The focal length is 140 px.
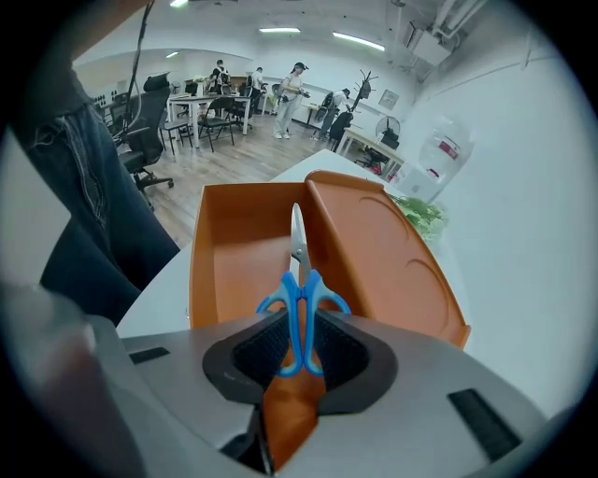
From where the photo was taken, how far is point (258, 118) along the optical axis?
3514mm

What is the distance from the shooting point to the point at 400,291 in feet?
0.381

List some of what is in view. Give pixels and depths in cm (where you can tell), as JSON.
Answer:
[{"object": "orange plastic container", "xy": [233, 251], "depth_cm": 16.1}, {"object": "blue-handled scissors", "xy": [301, 286]}]

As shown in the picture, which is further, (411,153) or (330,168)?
(411,153)

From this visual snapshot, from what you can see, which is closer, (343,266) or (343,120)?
(343,266)

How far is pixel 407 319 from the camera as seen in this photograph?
103mm

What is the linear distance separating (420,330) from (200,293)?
0.199 meters

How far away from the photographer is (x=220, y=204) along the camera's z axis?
157mm

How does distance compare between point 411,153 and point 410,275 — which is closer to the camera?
point 410,275

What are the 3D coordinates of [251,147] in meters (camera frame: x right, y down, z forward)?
(-0.849, -1.600, 2.095)

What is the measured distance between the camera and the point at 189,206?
108.6 cm

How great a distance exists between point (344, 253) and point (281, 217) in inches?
4.45

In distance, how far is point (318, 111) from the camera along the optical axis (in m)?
3.490

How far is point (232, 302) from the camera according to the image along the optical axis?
132 millimetres

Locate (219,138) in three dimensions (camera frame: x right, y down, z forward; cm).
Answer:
(-150.1, -185.9, 204.0)

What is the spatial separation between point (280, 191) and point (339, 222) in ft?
0.273

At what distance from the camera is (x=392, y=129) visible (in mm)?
2883

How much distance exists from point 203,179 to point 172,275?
170.6 centimetres
